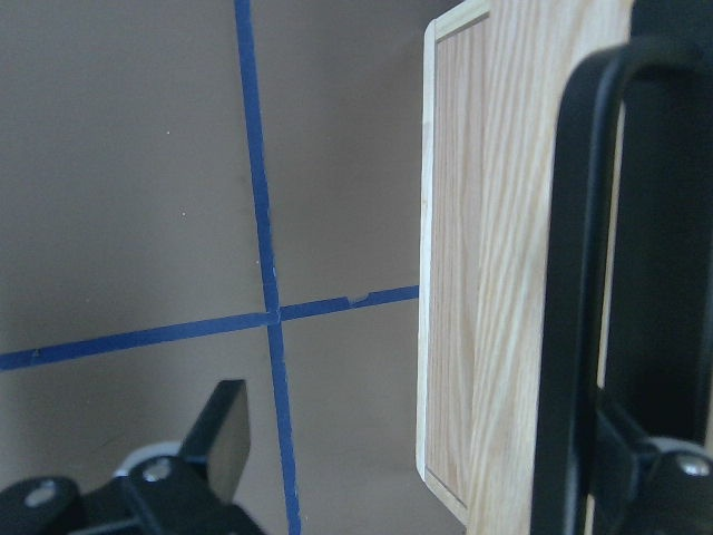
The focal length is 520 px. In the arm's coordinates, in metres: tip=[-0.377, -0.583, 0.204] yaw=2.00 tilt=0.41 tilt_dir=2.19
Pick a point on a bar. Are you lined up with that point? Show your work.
Bar: pixel (574, 279)
Spot straight below the gripper: (268, 288)
Error right in the picture ~ 0.023 m
Error up in the picture ~ 0.040 m
Picture right, in the arm's axes = (cos(yaw), sin(yaw)) = (cos(2.00), sin(2.00)) = (-0.416, 0.909)
Picture up, in the arm's axes = (-sin(yaw), cos(yaw)) = (-0.909, -0.416)
Move = error right * picture right + error up * picture up = 0.023 * (-0.416, 0.909) + 0.040 * (-0.909, -0.416) = (-0.046, 0.004) m
New position = tip + move = (-0.377, -0.583) + (-0.046, 0.004) = (-0.423, -0.579) m
Length of the move = sqrt((-0.046)**2 + 0.004**2) = 0.046 m
Lined up (within 0.02 m)? 0.046 >= 0.02, so no
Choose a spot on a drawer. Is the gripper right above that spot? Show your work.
Drawer: pixel (451, 279)
Spot straight below the gripper: (268, 288)
Error right in the picture ~ 0.113 m
Error up in the picture ~ 0.004 m
Picture right, in the arm's axes = (cos(yaw), sin(yaw)) = (cos(2.00), sin(2.00)) = (-0.416, 0.909)
Picture up, in the arm's axes = (-sin(yaw), cos(yaw)) = (-0.909, -0.416)
Move = error right * picture right + error up * picture up = 0.113 * (-0.416, 0.909) + 0.004 * (-0.909, -0.416) = (-0.051, 0.101) m
New position = tip + move = (-0.377, -0.583) + (-0.051, 0.101) = (-0.428, -0.482) m
Length of the move = sqrt((-0.051)**2 + 0.101**2) = 0.113 m
Lined up (within 0.02 m)? 0.113 >= 0.02, so no
